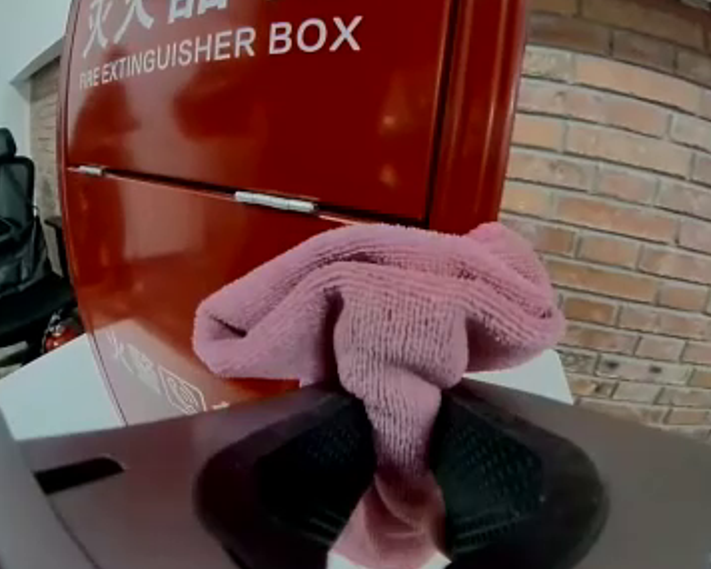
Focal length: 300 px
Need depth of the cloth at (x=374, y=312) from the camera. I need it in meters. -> about 0.078 meters
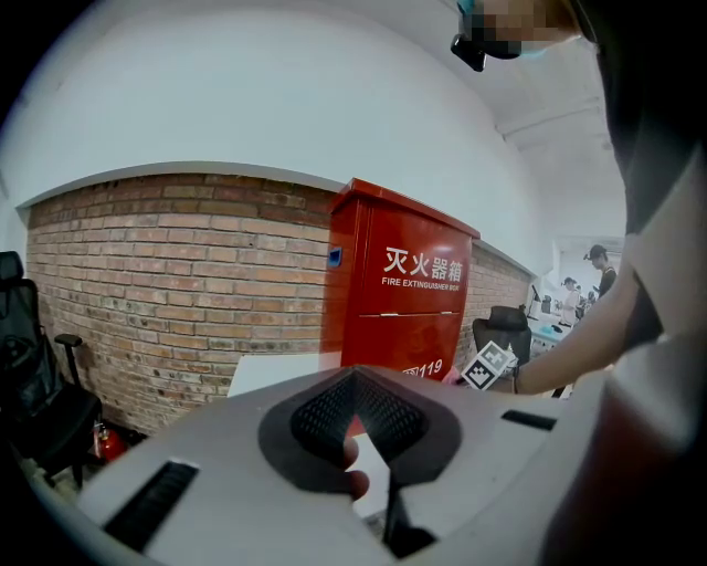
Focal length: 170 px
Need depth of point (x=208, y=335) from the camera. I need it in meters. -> about 0.521 meters
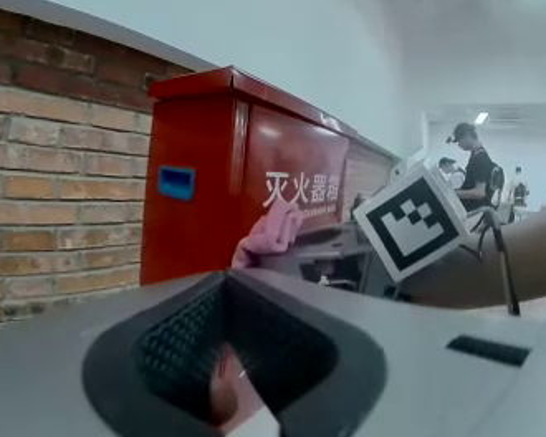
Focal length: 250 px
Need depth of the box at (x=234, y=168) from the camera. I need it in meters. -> about 0.247 meters
